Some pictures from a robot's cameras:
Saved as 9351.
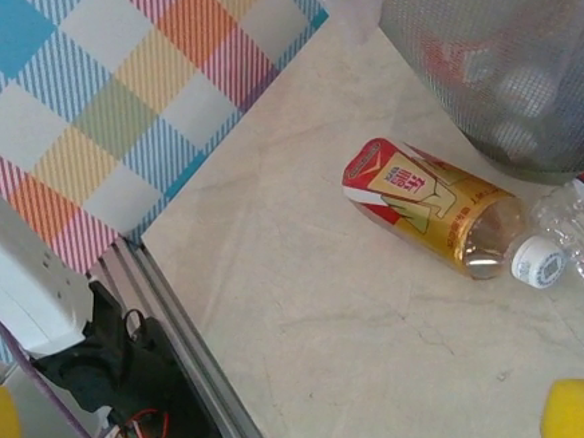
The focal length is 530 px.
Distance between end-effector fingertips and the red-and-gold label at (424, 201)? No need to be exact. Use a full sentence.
The separation between the fingertips and the red-and-gold label at (424, 201) measures 12 inches.
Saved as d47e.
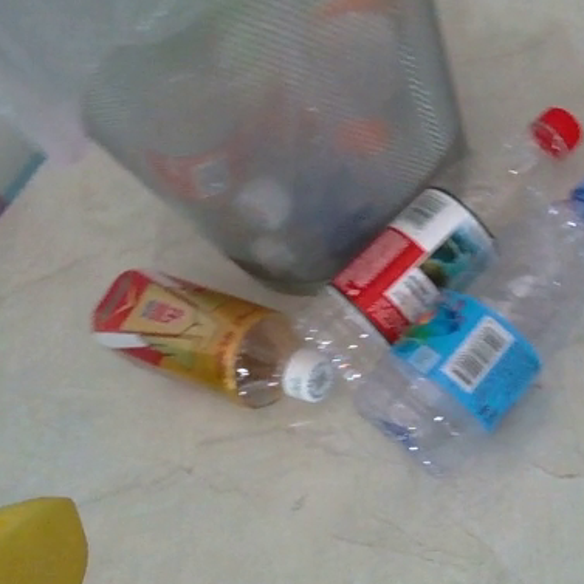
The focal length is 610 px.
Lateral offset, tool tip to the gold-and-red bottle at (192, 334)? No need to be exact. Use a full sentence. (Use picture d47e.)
The horizontal offset in the image from the tool tip to the gold-and-red bottle at (192, 334) is 5 inches left.
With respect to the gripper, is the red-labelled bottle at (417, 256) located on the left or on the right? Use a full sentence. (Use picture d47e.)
The lateral correction needed for the red-labelled bottle at (417, 256) is to the right.
